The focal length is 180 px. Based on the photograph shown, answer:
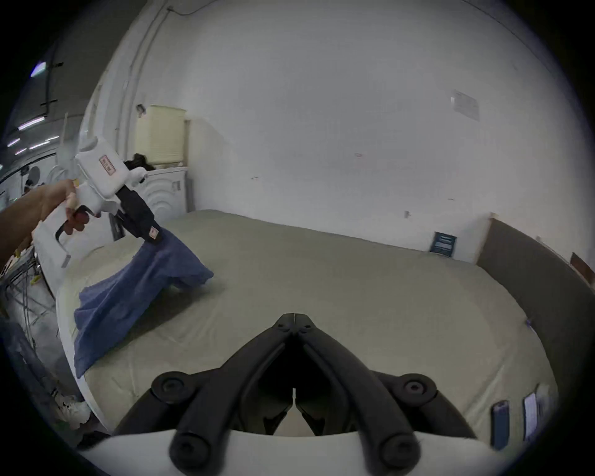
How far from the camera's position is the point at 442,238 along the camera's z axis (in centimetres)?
83.3

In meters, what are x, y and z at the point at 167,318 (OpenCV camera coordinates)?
(-0.316, 0.195, 0.322)

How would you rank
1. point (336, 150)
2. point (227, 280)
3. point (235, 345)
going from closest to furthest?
point (235, 345)
point (227, 280)
point (336, 150)

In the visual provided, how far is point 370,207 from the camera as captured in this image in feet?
3.06

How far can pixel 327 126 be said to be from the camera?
33.66 inches

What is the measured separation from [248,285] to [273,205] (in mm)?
717

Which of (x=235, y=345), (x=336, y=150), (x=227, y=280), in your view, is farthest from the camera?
(x=336, y=150)

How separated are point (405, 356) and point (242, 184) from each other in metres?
1.23

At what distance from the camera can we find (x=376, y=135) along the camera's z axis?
2.591 ft

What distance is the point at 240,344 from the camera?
30.7 cm

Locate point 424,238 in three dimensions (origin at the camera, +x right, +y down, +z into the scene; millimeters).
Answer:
(760, 1, 880)

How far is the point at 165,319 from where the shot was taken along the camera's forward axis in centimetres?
31.7

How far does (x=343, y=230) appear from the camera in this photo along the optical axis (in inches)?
40.37

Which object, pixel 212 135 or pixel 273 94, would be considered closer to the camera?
pixel 273 94

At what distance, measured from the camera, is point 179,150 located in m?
1.07

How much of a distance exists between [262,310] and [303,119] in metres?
1.00

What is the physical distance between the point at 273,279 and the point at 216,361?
0.996 ft

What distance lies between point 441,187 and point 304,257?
87.3cm

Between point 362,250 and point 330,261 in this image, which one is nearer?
point 330,261

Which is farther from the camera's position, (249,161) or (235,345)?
(249,161)

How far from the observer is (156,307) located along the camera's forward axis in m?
0.34

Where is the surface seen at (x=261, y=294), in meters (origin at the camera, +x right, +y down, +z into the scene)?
(-0.099, 0.154, 0.461)

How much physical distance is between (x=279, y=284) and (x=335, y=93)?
1031 mm
